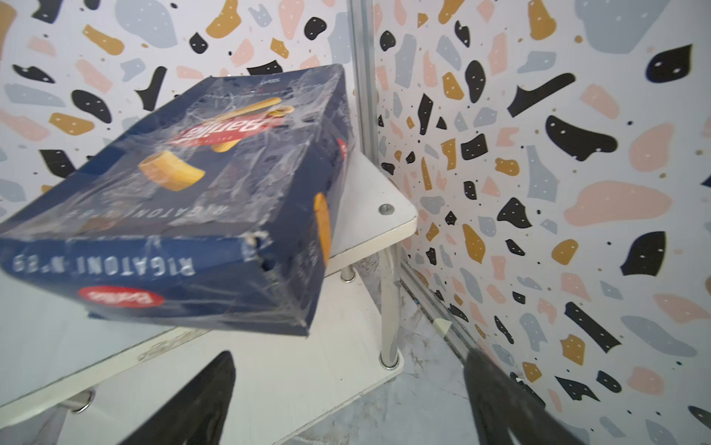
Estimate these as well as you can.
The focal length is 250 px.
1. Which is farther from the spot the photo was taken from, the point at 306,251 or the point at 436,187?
The point at 436,187.
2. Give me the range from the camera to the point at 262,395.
366 millimetres.
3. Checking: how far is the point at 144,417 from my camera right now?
365 millimetres.
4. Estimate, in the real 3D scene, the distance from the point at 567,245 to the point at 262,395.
435 millimetres.
